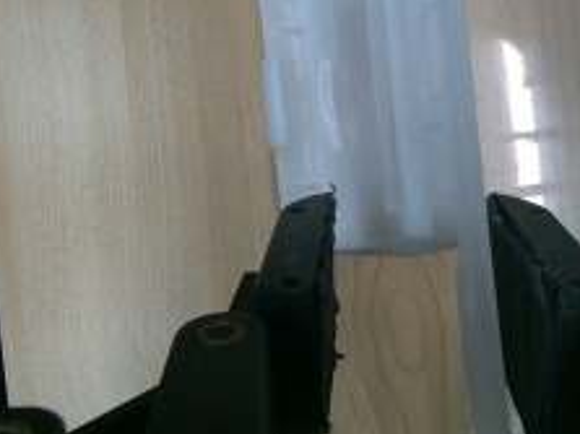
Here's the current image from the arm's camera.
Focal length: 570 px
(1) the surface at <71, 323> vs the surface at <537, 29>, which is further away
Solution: the surface at <71, 323>
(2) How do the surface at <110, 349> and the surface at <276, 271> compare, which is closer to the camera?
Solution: the surface at <276, 271>
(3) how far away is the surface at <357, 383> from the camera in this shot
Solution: approx. 6.9 inches
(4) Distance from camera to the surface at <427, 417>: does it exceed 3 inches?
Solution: yes
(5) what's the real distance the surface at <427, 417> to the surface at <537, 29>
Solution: approx. 4.8 inches
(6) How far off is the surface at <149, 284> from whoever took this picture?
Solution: approx. 7.3 inches
